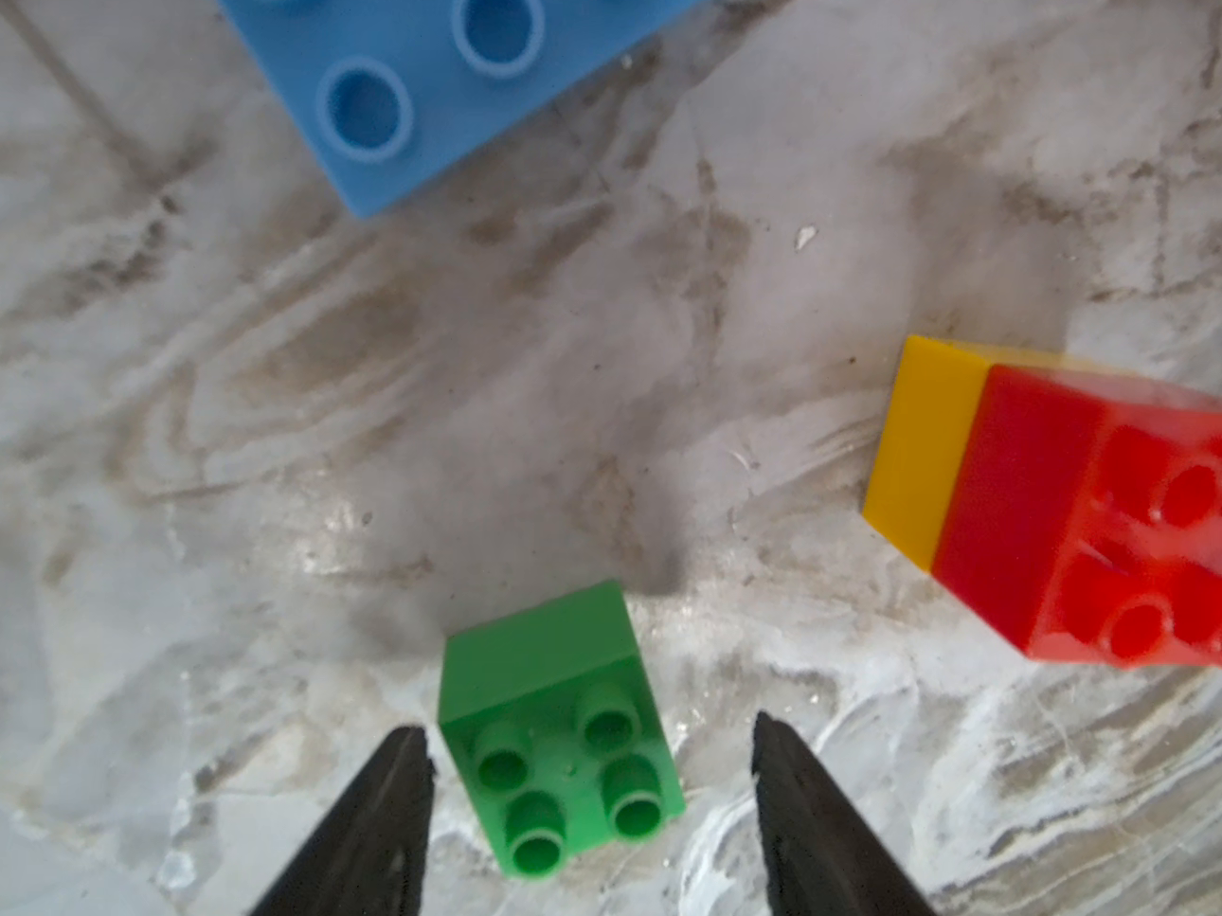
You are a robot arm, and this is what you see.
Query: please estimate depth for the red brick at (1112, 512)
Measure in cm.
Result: 7.8 cm
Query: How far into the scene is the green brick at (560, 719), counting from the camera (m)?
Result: 0.095 m
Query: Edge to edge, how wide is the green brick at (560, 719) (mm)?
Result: 30 mm
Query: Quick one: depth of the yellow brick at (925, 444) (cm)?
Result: 10.0 cm
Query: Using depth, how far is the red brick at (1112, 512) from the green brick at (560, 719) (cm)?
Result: 7.8 cm
